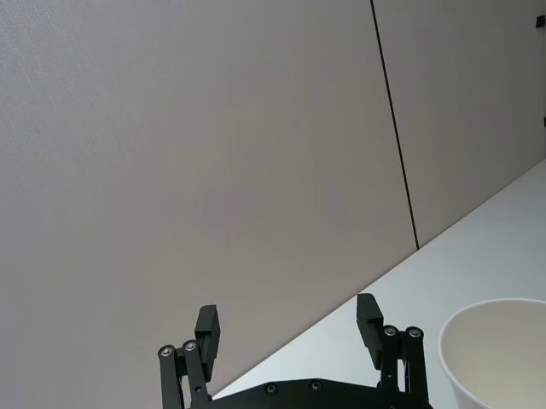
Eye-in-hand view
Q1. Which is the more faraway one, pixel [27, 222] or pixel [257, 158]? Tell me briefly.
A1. That would be pixel [257, 158].

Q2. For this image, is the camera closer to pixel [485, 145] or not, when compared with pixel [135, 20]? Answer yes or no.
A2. no

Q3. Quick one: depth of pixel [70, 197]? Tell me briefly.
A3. It's about 10.5 inches away.

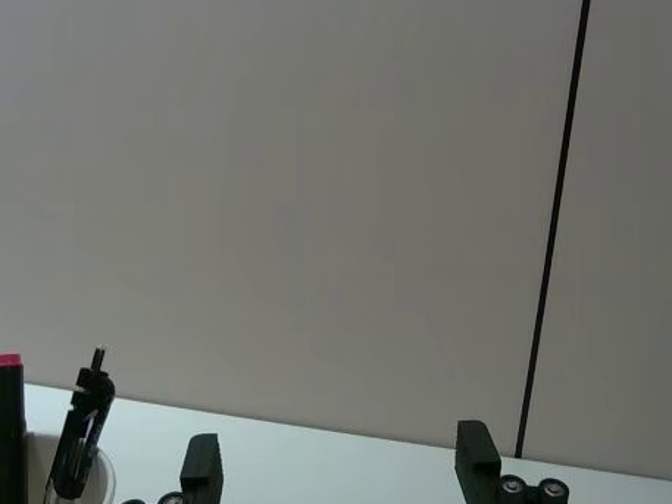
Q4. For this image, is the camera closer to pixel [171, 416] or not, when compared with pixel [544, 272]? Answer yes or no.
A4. no

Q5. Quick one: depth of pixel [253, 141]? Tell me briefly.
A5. It's about 15.0 inches away.

